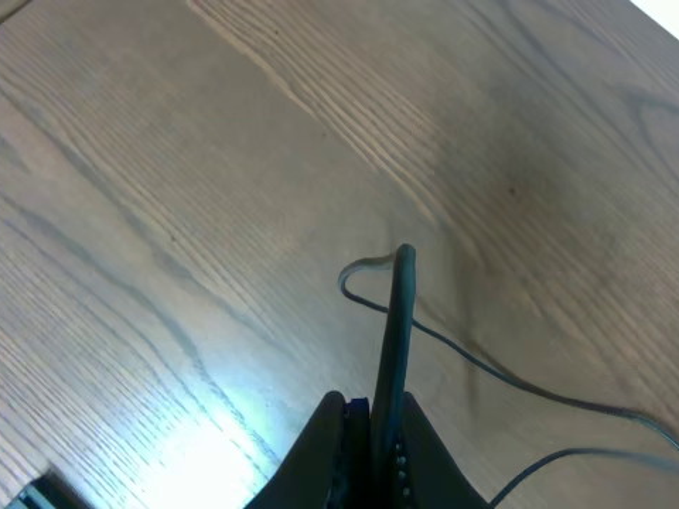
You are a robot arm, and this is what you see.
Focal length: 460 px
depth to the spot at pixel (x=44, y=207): 43.7 centimeters
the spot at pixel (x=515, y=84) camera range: 47.0 centimeters
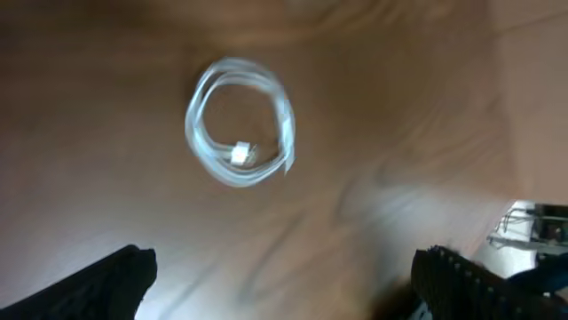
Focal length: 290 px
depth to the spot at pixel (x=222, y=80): 27.4 centimeters
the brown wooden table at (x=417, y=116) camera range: 45.7 centimeters
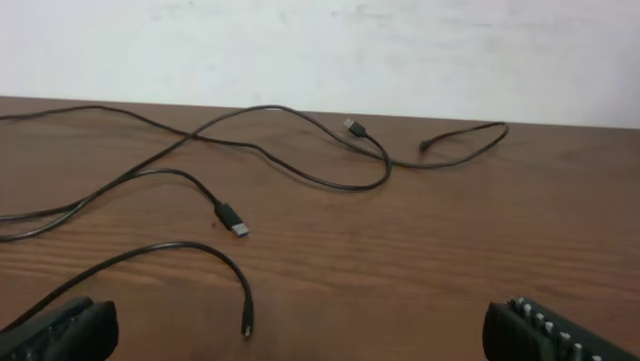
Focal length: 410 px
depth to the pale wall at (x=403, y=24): 55.8 centimeters
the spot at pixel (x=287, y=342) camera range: 28.0 centimeters
